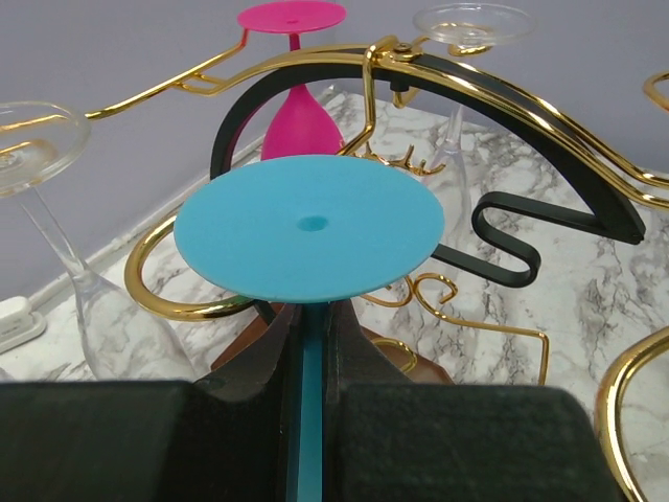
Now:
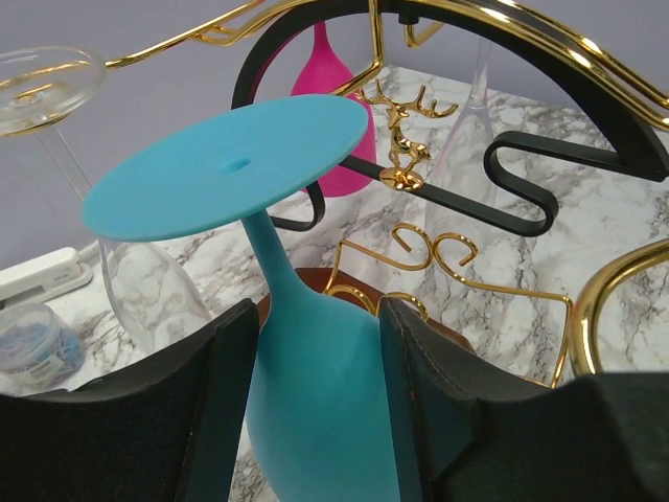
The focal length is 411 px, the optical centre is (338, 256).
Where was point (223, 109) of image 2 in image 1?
[181, 140]
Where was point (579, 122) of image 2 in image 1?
[525, 148]
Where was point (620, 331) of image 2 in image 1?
[581, 348]
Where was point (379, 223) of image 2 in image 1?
hidden
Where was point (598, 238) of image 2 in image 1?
[553, 260]
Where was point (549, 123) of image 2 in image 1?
[498, 149]
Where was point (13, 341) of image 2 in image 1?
out of view
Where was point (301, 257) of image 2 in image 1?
hidden
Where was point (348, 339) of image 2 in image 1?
hidden
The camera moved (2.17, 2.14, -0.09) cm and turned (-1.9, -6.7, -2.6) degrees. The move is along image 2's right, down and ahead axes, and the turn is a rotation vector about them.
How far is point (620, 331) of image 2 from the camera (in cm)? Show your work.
Match in image 1: (581, 348)
Lens distortion: small
Without the rotation = (581, 348) rotated by (1.9, 6.7, 2.6) degrees = (644, 353)
Shift in x = 644 − 620 = 24 px
Pixels from centre = 644 − 338 = 306 px
Depth = (focal length × move right − pixels from centre × move ahead) ÷ shift = (411 × 2.17 − 306 × (-0.09)) ÷ 24 = (891.87 − (-27.54)) ÷ 24 = 919.41 ÷ 24 = 38.3 cm
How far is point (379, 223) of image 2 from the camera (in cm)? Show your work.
Match in image 1: hidden, so can't triangulate
Estimated depth ≈ 48.8 cm
